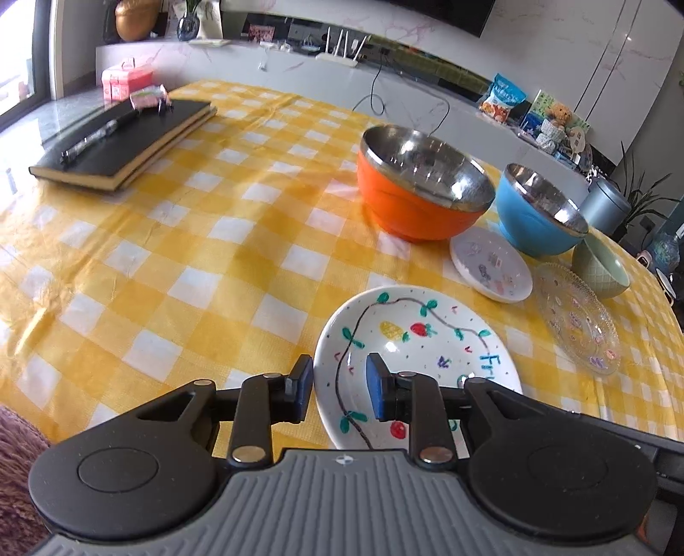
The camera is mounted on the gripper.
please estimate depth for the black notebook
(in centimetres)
24.4 centimeters
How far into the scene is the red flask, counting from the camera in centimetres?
I can't see the red flask here.
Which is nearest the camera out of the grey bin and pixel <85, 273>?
pixel <85, 273>
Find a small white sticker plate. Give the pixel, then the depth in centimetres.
<492, 264>, 29.1 centimeters
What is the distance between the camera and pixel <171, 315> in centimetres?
17.4 centimeters
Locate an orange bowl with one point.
<418, 192>
